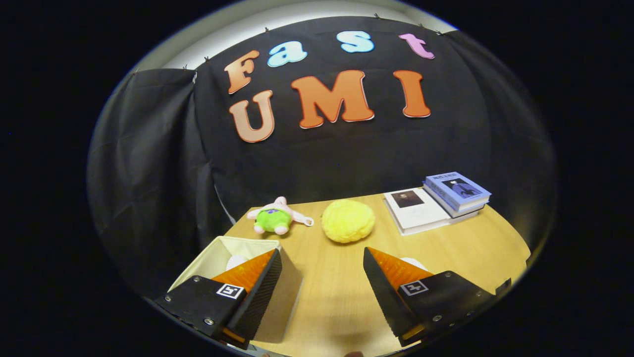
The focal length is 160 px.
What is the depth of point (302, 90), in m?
0.67
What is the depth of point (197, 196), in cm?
85.4
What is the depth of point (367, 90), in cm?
62.0
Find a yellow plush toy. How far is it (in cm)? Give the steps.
Position in the image: (348, 214)
Opposite edges: (321, 221), (374, 221)
Size in the image = 374 - 321 = 53 px
Physical size ~ 15.6 cm
Distance from the camera = focal length * physical size / size in the image = 160 * 15.6 / 53 = 47.1 cm
